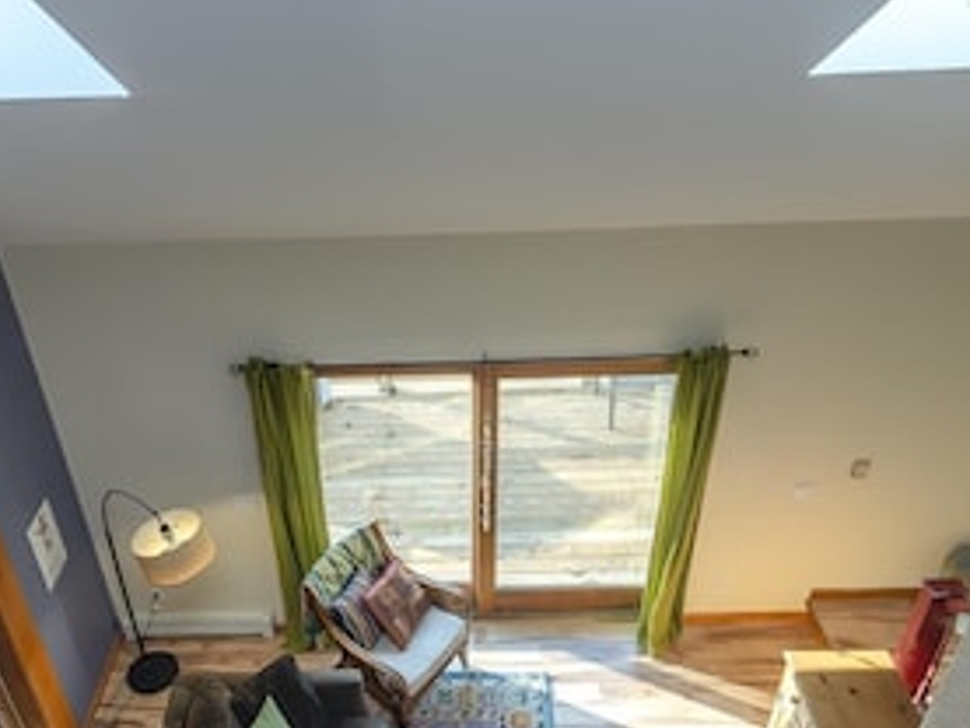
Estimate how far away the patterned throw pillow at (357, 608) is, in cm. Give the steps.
Edges: (354, 574), (365, 649)
True size ~ 35.3 cm
Size in the image = sqrt((365 - 354)**2 + (649 - 574)**2) = 76 px
Focal length ~ 840 px
Distance from the camera = focal length * true size / size in the image = 840 * 35.3 / 76 = 390.2 cm
